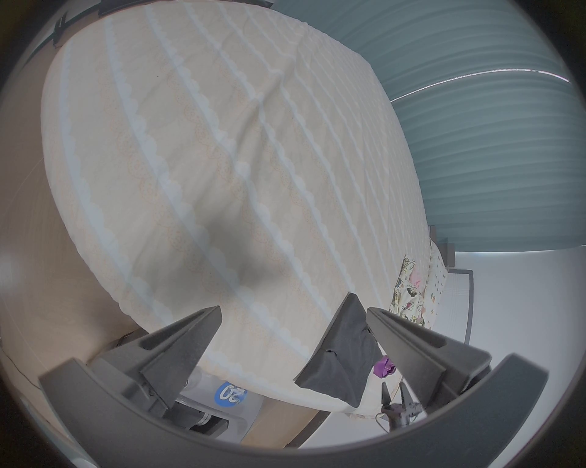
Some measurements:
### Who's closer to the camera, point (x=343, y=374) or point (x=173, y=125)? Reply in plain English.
Point (x=173, y=125) is the nearer one.

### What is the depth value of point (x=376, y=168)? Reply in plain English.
15.8 inches.

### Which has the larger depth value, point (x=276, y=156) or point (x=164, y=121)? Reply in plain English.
Point (x=276, y=156) is the more distant one.

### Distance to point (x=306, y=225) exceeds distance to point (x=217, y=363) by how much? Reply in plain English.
It's 3.3 inches farther away.

